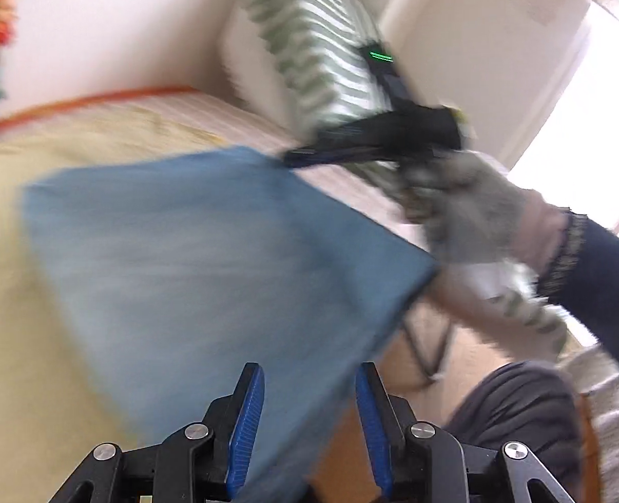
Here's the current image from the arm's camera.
Of the point at 483,148 and the point at 301,75, the camera is farther from the point at 483,148.
Of the two, the point at 478,413 and the point at 369,410, the one nearest the camera is the point at 369,410.
The point at 392,139 has a depth from the camera of 25.3 cm.
Along the camera's viewing axis, the point at 288,131 is 61.7 cm out.
From the viewpoint of this photo, the point at 283,37 is 54.2 cm away.
